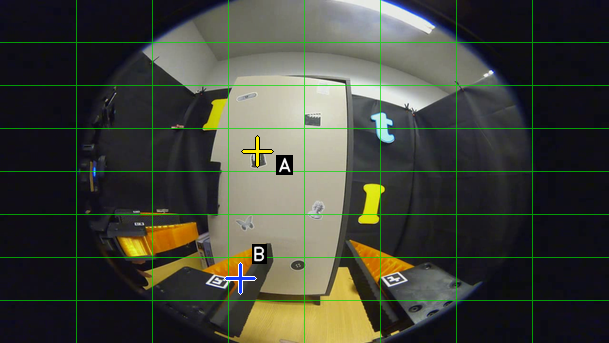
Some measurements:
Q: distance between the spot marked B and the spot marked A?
28.4 cm
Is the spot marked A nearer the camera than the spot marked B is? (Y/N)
N
